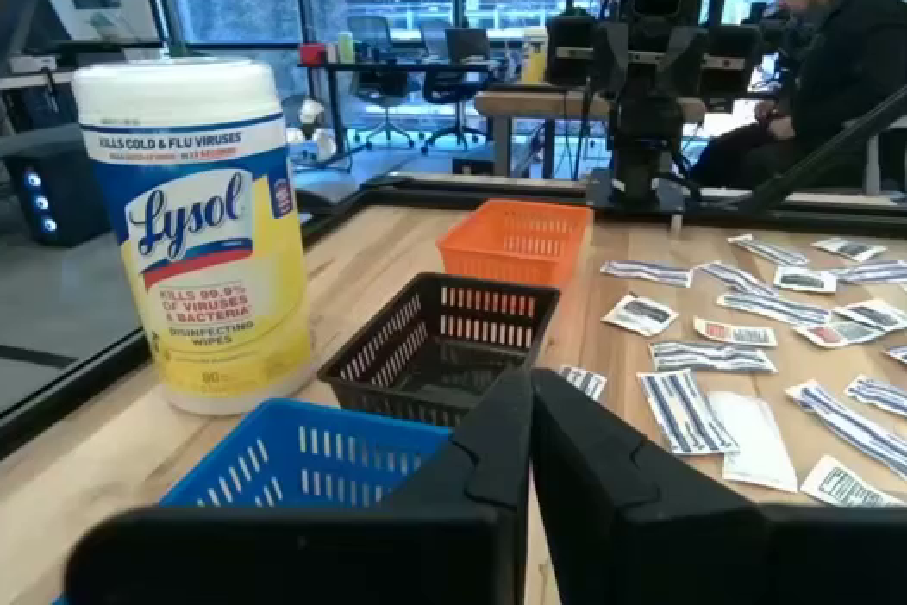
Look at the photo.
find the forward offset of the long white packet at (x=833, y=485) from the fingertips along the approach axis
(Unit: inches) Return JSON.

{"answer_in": 6.4}

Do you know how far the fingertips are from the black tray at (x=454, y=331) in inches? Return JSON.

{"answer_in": 13.7}

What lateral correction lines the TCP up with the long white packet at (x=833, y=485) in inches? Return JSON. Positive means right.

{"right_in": 7.5}

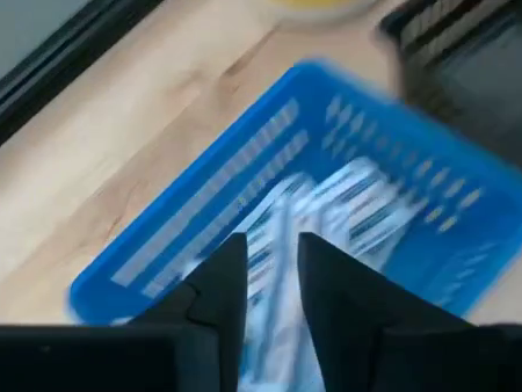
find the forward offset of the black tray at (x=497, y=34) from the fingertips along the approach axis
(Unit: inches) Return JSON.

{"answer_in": 5.7}

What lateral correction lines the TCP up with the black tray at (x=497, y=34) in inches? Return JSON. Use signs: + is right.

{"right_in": 5.7}

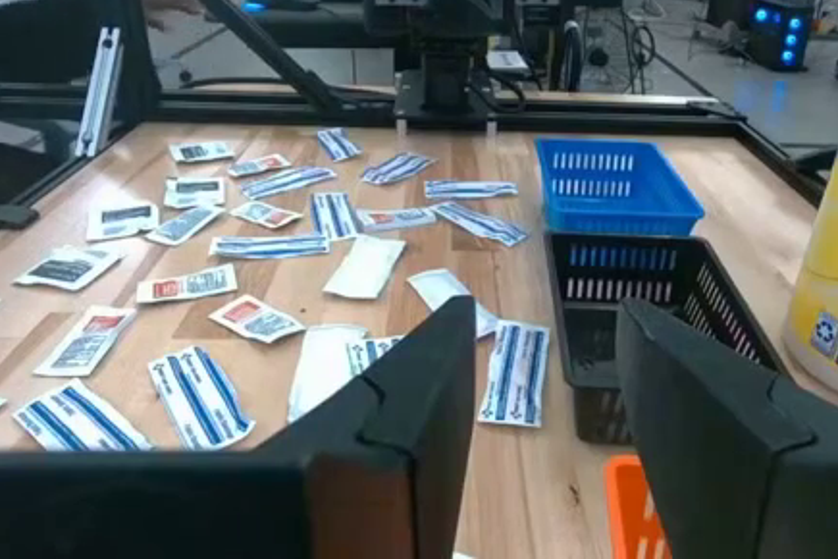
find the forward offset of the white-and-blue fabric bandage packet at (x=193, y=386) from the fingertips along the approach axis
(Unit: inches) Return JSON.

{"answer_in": 7.8}

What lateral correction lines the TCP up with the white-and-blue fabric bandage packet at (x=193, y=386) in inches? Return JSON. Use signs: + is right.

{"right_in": -6.9}

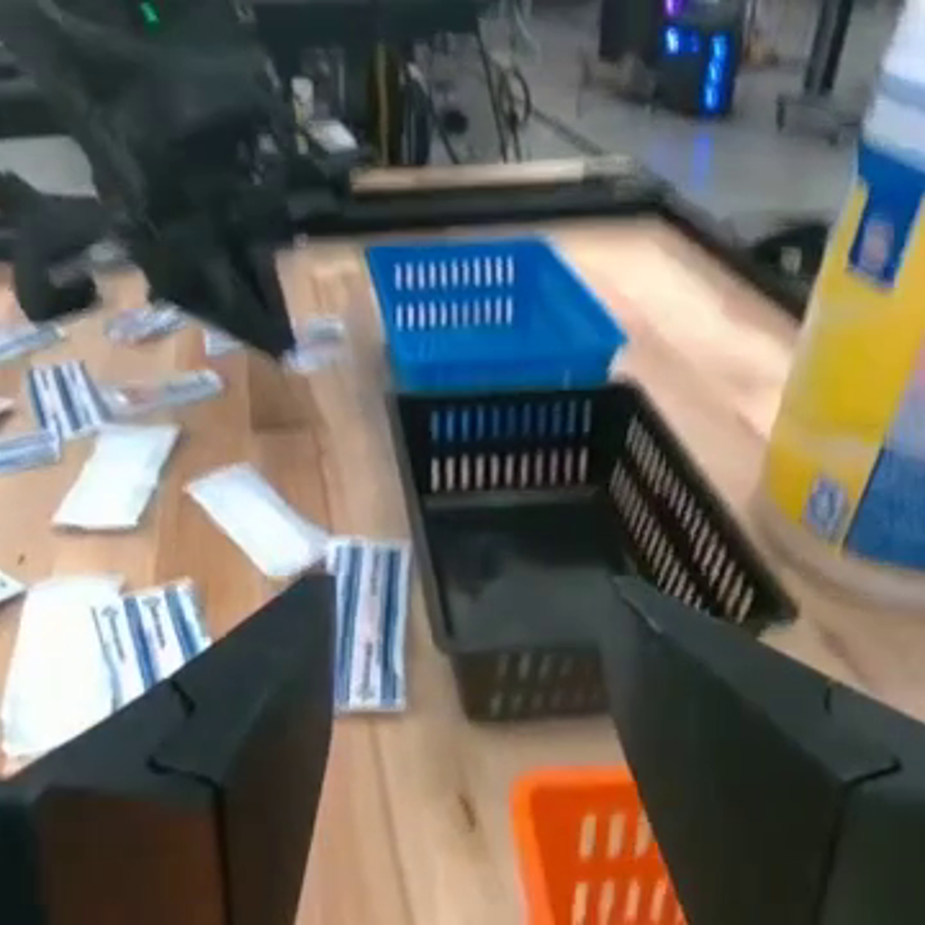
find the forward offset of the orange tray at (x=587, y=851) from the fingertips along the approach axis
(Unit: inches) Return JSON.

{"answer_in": 2.4}

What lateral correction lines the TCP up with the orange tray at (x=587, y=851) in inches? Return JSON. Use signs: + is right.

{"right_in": 1.4}

